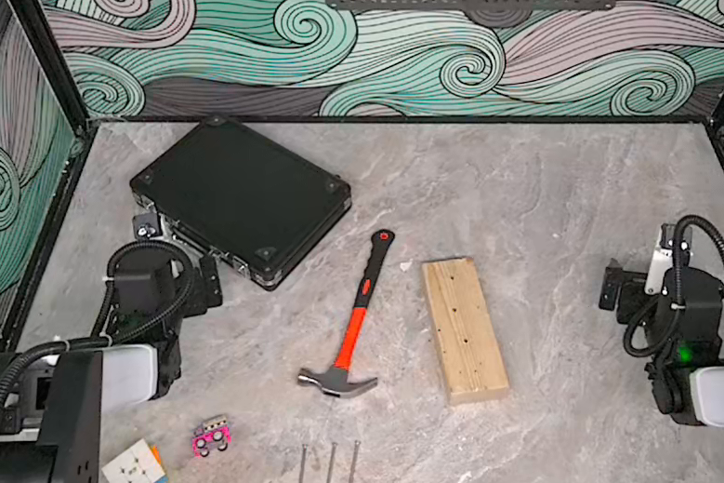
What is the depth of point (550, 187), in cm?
114.3
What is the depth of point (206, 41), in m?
1.154
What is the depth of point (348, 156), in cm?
119.2
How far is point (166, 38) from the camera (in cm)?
114.0
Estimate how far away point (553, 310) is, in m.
0.988
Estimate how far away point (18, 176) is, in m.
1.074
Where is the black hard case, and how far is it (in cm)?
(225, 185), 105.9 cm
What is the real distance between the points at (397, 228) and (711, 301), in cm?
48.6
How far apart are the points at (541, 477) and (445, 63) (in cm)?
67.8
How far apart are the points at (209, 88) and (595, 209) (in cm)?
70.8
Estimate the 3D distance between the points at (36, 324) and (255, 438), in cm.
37.0
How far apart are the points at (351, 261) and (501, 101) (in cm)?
43.8
